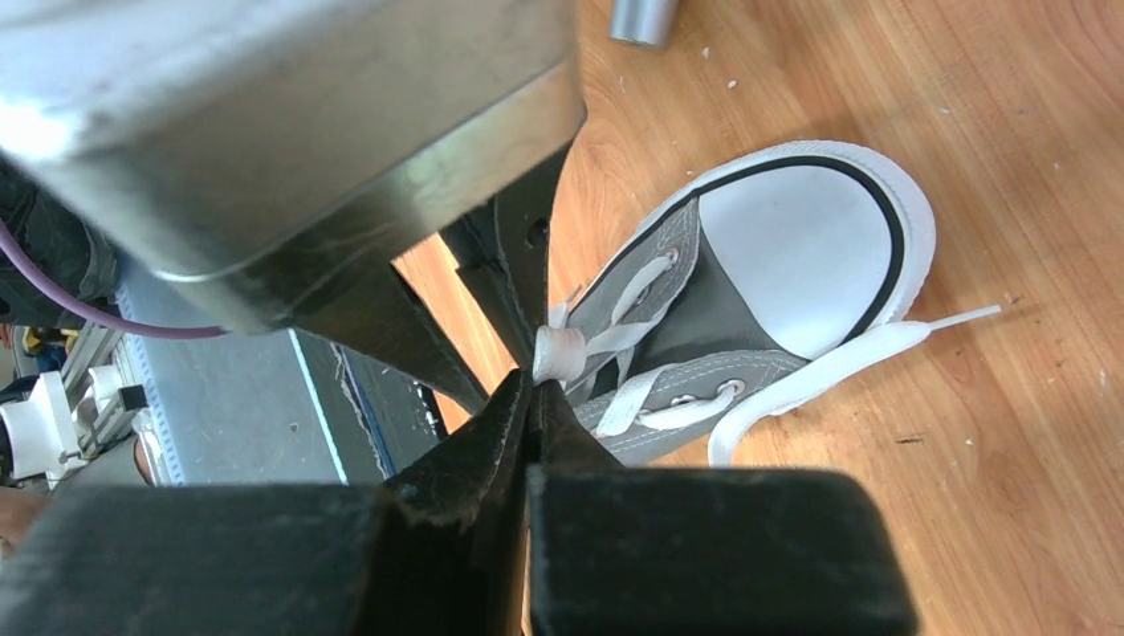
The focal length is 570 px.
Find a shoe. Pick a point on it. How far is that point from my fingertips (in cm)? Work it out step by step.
Where the fingertips would meet: at (533, 383), depth ≈ 14.9 cm
Shoe: at (746, 301), depth ≈ 18.9 cm
Forward = object depth - fingertip depth = 18.9 - 14.9 = 4.0 cm
Right of the fingertips ≈ 6.9 cm
Down from the fingertips ≈ -2.2 cm
Total distance = sqrt(forward^2 + right^2 + down^2) = sqrt(4.0^2 + 6.9^2 + (-2.2)^2) = 8.3 cm
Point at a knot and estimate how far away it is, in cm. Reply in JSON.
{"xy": [560, 343], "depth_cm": 14.1}
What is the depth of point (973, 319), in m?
0.187
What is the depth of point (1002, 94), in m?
0.175
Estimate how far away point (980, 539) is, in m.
0.193
